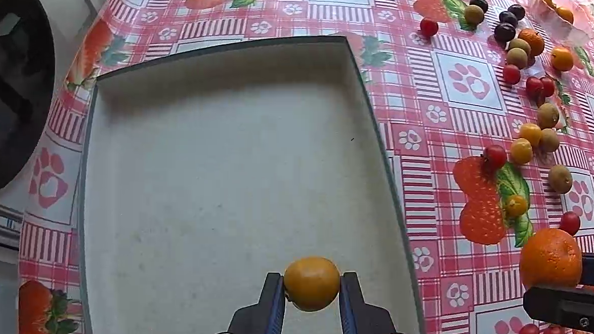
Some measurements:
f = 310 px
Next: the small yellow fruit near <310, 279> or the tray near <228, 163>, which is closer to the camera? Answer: small yellow fruit
